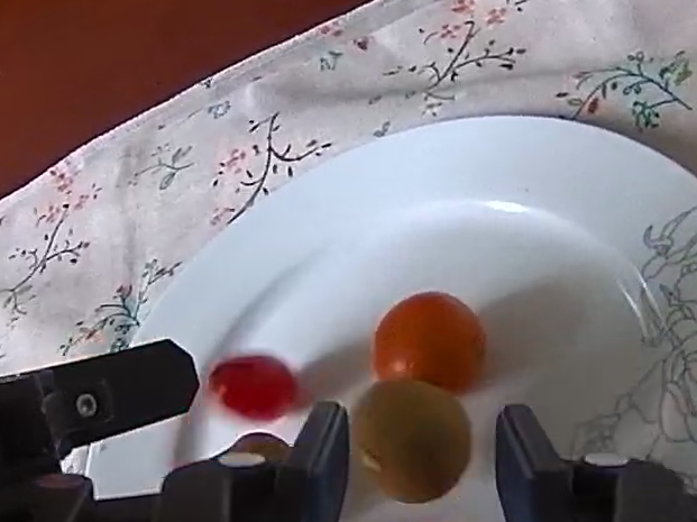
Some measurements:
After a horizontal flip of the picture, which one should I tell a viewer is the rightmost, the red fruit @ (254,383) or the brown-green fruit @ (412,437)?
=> the red fruit
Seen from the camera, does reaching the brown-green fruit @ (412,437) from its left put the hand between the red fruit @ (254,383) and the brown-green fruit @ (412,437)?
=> yes
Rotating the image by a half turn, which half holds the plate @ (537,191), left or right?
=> left
